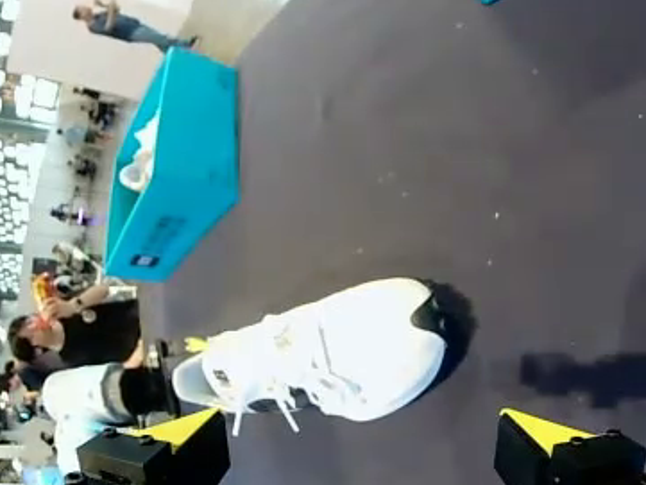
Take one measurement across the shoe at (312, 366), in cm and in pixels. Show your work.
Actual span ≈ 8.7 cm
Edges: (293, 309), (329, 414)
Span in pixels = sqrt((329 - 293)^2 + (414 - 309)^2) = 111 px
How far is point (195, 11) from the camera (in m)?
3.972
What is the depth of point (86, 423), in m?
0.448
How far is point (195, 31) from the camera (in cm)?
367.5
